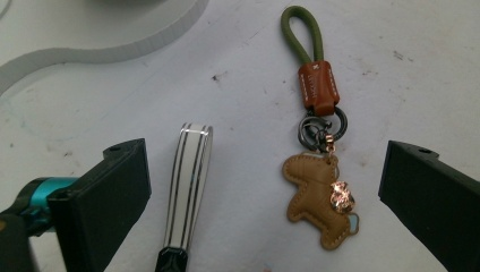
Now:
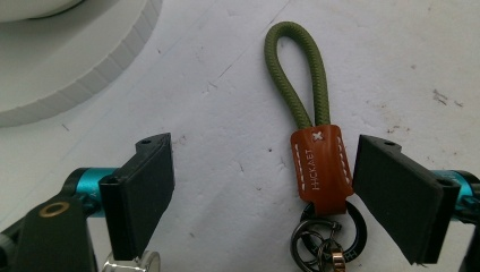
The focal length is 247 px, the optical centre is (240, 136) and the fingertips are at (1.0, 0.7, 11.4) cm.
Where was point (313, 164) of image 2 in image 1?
[313, 82]
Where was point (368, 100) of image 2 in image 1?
[350, 55]
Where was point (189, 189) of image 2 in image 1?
[229, 103]
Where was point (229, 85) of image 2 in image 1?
[256, 43]
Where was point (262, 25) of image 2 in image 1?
[279, 9]
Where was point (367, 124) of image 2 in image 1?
[349, 69]
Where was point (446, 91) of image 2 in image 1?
[402, 52]
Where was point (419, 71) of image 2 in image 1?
[384, 40]
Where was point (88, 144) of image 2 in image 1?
[161, 75]
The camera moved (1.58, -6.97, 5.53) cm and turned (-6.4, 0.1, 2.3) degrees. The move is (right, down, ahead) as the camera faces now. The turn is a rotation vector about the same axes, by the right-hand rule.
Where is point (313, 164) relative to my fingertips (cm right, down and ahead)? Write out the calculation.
In image 1: (313, 82)
Lens distortion: small
With the camera's turn undone = (313, 82) rotated by (6.4, -0.1, -2.3) degrees = (312, 49)
Shift in y = 49 - 164 = -115 px
Pixels from centre = 49 - 136 = -87 px
Depth = (focal length · move down - pixels from centre · move ahead) / shift = (247 · (-6.97) - (-87) · 5.53) / (-115) = (-1721.59 - (-481.11)) / (-115) = -1240.48 / (-115) = 10.8 cm
Right of the camera = (x - centre x) · depth / focal length = (313 - 240) · 10.8 / 247 = 3.2 cm
Down from the camera = (y - centre y) · depth / focal length = (164 - 136) · 10.8 / 247 = 1.2 cm
Offset = (right, down, depth) - fingertips = (3.2, 1.2, 10.8) - (1.0, 0.7, 11.4) = (2.2, 0.5, -0.6) cm
Would the fingertips close on that exact spot? maybe
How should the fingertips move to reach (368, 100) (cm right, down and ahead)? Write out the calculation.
In image 1: (350, 55)
Lens distortion: small
With the camera's turn undone = (350, 55) rotated by (6.4, -0.1, -2.3) degrees = (350, 19)
Shift in y = 19 - 100 = -81 px
Pixels from centre = 19 - 136 = -117 px
Depth = (focal length · move down - pixels from centre · move ahead) / shift = (247 · (-6.97) - (-117) · 5.53) / (-81) = (-1721.59 - (-647.01)) / (-81) = -1074.58 / (-81) = 13.3 cm
Right of the camera = (x - centre x) · depth / focal length = (368 - 240) · 13.3 / 247 = 6.9 cm
Down from the camera = (y - centre y) · depth / focal length = (100 - 136) · 13.3 / 247 = -1.9 cm
Offset = (right, down, depth) - fingertips = (6.9, -1.9, 13.3) - (1.0, 0.7, 11.4) = (5.9, -2.6, 1.9) cm
Would the fingertips close on that exact spot? no
